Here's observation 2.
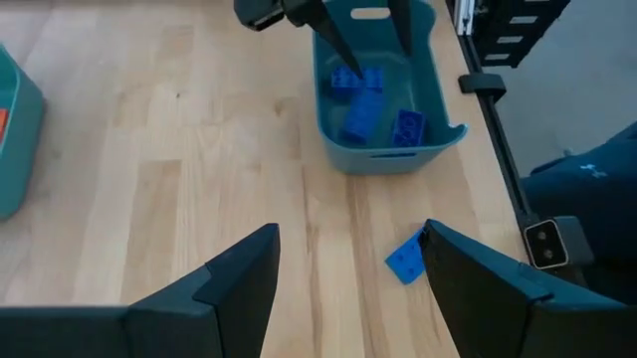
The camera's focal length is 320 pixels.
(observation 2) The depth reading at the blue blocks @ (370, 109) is 38.3 cm.
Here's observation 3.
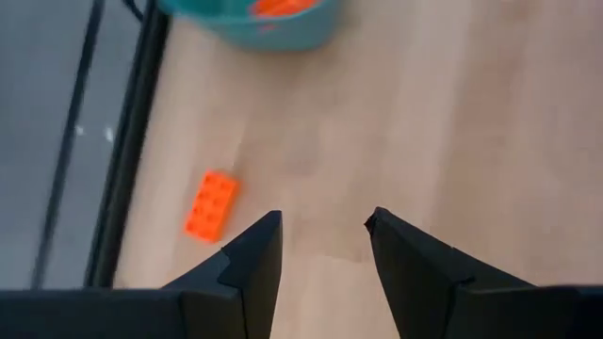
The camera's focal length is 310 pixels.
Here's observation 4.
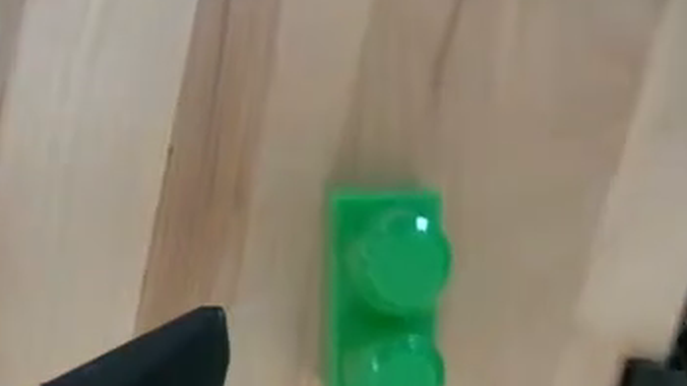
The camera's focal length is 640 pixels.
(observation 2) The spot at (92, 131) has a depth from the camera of 38.3 cm.
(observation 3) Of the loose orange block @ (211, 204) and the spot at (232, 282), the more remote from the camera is the loose orange block @ (211, 204).
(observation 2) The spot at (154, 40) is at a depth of 44.0 cm.
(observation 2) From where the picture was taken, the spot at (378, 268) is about 32.8 cm away.
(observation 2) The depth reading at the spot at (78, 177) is 35.9 cm.
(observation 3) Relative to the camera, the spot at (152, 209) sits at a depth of 31.6 cm.
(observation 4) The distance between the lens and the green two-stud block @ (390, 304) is 16.4 cm.
